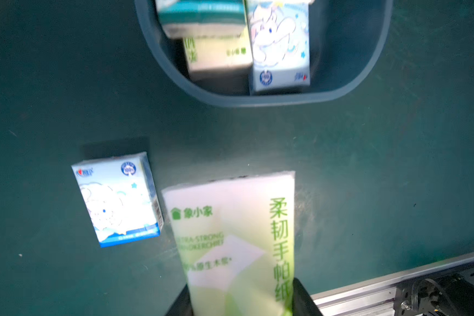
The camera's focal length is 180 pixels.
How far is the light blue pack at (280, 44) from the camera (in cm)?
15.8
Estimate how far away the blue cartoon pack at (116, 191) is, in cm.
15.5
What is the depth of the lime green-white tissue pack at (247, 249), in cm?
7.7
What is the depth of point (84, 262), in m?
0.19
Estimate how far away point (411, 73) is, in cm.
21.5
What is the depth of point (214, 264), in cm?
7.6
